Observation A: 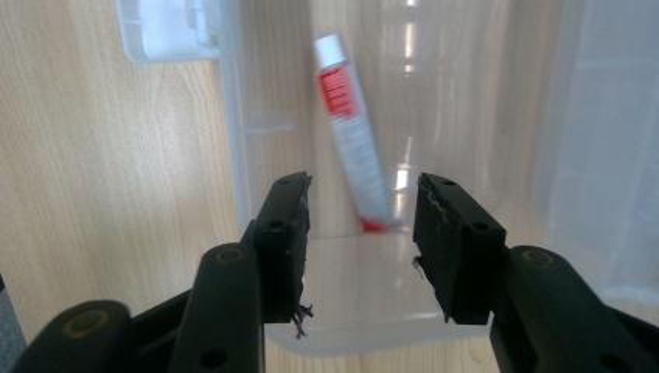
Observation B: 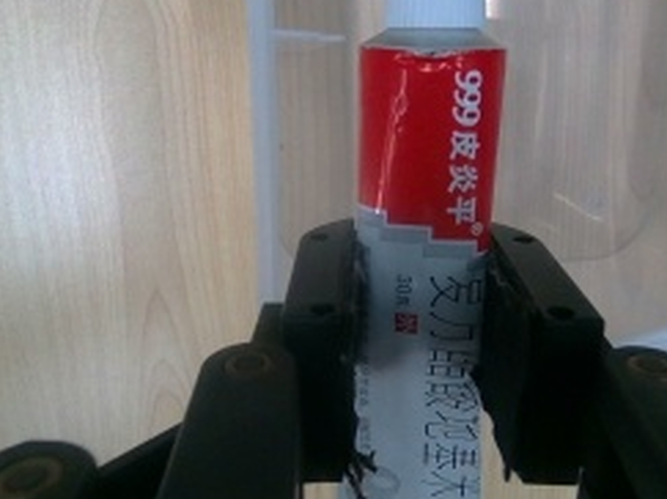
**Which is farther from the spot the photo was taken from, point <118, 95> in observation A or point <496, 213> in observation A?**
point <496, 213> in observation A

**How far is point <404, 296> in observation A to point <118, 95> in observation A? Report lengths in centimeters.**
24.4 centimetres

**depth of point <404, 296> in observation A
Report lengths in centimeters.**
27.0 centimetres

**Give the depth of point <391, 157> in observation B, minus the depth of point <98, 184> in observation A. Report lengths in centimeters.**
-12.7 centimetres

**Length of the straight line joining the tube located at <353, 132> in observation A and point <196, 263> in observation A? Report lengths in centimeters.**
14.2 centimetres

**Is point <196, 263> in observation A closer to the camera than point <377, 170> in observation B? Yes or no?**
no

